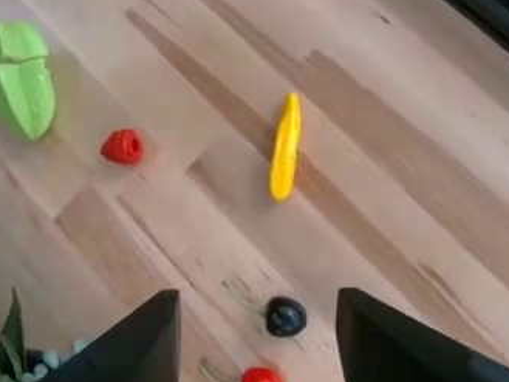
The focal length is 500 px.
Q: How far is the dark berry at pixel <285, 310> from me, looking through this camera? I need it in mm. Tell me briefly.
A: Somewhere near 286 mm.
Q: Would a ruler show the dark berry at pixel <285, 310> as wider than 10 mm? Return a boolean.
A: true
